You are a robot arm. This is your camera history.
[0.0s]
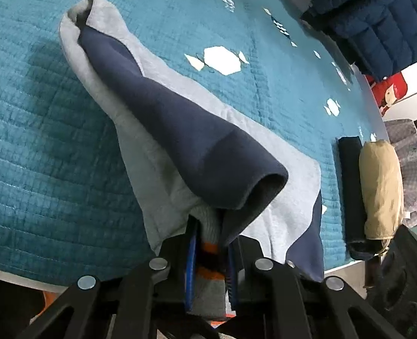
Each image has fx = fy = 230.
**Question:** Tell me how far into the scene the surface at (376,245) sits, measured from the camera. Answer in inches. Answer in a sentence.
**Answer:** That's 16.8 inches.

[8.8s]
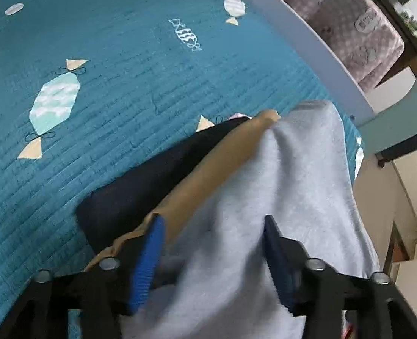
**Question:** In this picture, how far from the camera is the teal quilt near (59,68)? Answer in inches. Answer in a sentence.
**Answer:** The depth is 11.0 inches.

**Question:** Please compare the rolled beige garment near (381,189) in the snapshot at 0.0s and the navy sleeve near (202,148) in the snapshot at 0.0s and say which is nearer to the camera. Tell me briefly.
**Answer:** The navy sleeve.

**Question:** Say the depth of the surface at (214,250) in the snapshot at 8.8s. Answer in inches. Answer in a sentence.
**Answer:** That's 4.3 inches.

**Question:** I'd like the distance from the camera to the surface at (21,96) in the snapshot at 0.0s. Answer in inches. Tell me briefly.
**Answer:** Estimated at 6.7 inches.

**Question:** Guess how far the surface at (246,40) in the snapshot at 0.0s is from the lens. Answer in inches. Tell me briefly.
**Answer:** Maybe 18.7 inches.

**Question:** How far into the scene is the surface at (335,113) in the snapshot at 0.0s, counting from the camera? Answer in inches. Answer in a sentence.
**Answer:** It's 27.4 inches away.

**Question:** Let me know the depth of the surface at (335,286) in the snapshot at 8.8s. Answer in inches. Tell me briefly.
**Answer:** Close to 2.5 inches.

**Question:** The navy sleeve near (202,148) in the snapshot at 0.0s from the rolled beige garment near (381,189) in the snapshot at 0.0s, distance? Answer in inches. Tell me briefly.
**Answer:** Around 21.1 inches, point to point.

